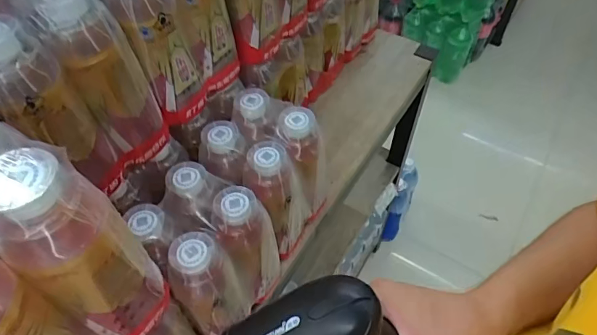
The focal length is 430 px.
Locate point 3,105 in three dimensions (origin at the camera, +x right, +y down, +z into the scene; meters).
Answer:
(-0.227, -0.048, 0.332)

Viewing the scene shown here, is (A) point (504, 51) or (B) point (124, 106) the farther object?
(A) point (504, 51)

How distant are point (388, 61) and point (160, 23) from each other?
0.57 m

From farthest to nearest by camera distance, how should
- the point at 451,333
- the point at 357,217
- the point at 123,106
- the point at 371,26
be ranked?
the point at 357,217 → the point at 371,26 → the point at 123,106 → the point at 451,333

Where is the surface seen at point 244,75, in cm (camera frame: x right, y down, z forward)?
(-7.5, -12.8, 59.9)

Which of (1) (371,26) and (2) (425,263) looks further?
(2) (425,263)

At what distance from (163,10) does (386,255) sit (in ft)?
4.92

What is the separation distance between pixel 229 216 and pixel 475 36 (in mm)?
2046

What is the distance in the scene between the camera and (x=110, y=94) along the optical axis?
0.40 meters

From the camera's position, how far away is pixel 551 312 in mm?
343

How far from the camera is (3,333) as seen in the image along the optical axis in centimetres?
23.1

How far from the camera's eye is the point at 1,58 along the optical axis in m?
0.33

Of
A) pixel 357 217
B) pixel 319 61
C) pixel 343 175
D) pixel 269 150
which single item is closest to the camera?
pixel 269 150

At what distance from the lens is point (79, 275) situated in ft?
0.85

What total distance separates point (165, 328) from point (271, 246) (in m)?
0.14

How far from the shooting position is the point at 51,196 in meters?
0.23

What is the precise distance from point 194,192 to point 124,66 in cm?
14.2

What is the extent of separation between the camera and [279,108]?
0.55 metres

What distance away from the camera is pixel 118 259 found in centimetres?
27.8

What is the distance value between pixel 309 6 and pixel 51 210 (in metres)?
0.50

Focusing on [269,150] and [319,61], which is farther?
[319,61]

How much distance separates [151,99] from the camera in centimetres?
44.5

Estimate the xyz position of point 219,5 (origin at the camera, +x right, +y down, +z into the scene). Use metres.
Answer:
(-0.086, -0.177, 0.470)
